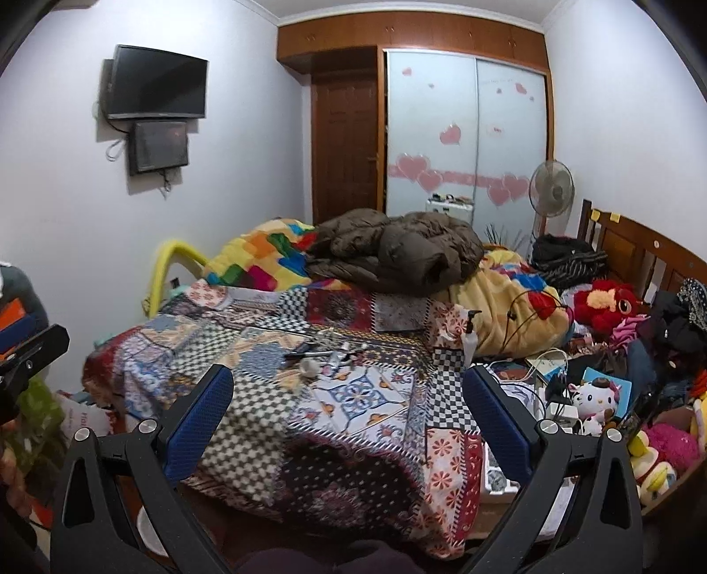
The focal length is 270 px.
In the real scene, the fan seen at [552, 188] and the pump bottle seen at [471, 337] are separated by one hundred fifty-seven centimetres, point to point.
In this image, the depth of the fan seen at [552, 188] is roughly one hundred thirty-seven centimetres.
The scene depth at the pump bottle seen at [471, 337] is sixty-two centimetres.
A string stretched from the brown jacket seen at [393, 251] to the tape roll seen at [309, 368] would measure thirty-five centimetres.
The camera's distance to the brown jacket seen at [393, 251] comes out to sixty-eight centimetres.
